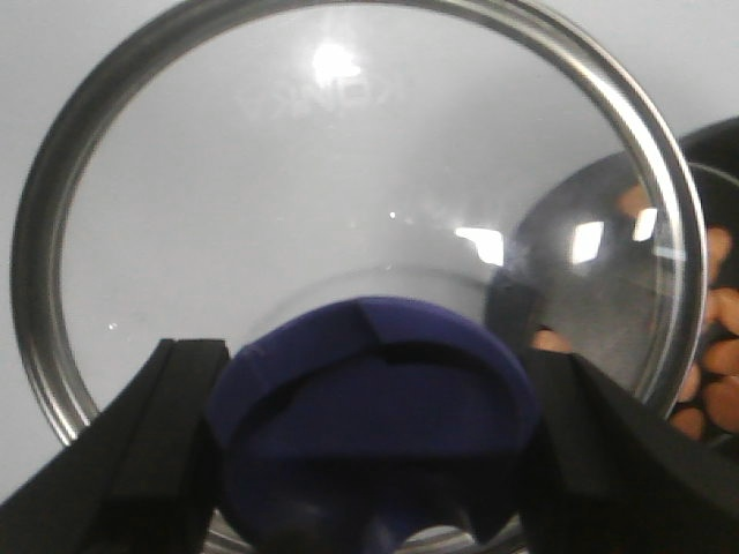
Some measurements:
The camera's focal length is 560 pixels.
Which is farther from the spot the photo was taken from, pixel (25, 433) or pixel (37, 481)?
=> Pixel (25, 433).
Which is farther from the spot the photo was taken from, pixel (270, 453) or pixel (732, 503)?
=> Pixel (270, 453).
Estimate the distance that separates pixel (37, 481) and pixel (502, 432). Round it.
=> ~6 centimeters.
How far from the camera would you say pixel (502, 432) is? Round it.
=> ~9 centimeters.
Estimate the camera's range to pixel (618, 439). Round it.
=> ~8 centimeters.
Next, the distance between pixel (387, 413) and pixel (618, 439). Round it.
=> ~3 centimeters.
